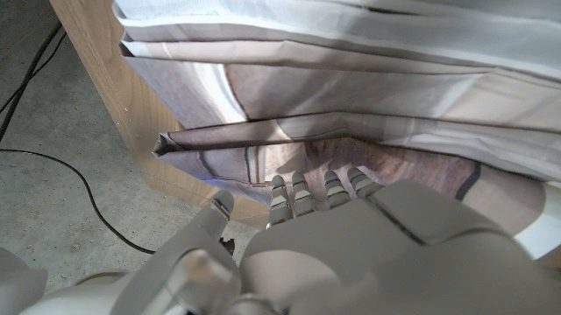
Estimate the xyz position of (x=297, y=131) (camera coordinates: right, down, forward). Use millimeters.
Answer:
(19, -26, 177)

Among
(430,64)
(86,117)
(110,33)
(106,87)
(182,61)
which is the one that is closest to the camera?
(430,64)

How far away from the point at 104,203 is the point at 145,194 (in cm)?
14.7

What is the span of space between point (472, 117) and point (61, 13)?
34.9cm

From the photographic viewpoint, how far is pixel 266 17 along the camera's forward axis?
11.5cm

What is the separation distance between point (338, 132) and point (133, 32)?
0.163m

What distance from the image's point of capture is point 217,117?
0.202 metres

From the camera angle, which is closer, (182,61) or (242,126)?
(182,61)

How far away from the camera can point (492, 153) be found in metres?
0.144

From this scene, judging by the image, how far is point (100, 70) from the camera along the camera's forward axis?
9.46 inches

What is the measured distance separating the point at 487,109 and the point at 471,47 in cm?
4.7

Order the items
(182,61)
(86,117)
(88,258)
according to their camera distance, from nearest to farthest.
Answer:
(182,61) → (88,258) → (86,117)

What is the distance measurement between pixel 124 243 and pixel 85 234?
0.453 feet

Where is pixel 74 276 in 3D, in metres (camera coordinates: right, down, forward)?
(-0.764, 0.398, 0.738)

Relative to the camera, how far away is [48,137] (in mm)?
830

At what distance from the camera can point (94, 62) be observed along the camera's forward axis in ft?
0.755

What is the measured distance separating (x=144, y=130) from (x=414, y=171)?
41.7 centimetres

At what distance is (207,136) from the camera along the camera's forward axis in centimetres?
21.5

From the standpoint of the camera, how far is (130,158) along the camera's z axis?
930 millimetres

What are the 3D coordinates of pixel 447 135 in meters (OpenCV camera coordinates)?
(0.127, -0.019, 0.145)

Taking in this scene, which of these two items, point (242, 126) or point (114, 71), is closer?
point (242, 126)

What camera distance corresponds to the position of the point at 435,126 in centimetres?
14.4

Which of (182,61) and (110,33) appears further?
(110,33)
